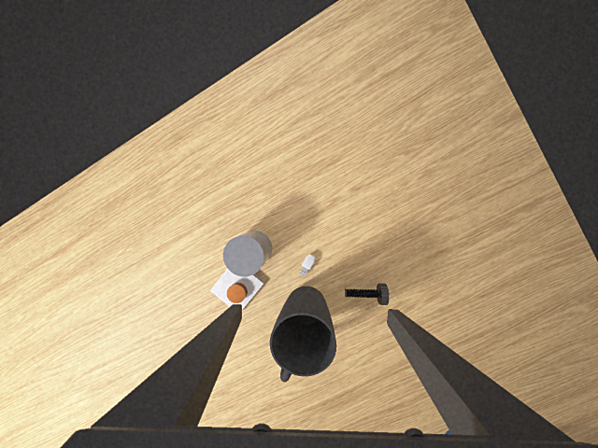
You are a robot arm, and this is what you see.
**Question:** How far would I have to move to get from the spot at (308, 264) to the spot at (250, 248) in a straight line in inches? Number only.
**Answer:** 3.5

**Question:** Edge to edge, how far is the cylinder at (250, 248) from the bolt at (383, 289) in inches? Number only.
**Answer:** 4.6

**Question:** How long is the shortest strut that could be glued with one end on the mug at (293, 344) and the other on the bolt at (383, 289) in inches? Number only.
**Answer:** 1.1

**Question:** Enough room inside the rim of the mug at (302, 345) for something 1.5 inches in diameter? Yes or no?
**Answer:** Yes.

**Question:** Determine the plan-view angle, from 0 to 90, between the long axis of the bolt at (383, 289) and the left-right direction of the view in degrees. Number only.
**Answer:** 0

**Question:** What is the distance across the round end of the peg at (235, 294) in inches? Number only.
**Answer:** 1.1

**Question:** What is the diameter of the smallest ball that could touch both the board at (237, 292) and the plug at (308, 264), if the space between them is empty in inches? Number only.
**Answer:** 2.2

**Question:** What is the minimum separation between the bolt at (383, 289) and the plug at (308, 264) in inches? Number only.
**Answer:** 2.2

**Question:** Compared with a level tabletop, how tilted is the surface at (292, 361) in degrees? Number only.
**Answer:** 88

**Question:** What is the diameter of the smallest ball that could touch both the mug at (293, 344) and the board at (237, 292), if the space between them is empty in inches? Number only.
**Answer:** 1.6

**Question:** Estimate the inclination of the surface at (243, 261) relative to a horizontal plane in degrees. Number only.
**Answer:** 0

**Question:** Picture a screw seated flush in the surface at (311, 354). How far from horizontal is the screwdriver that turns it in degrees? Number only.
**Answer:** 3

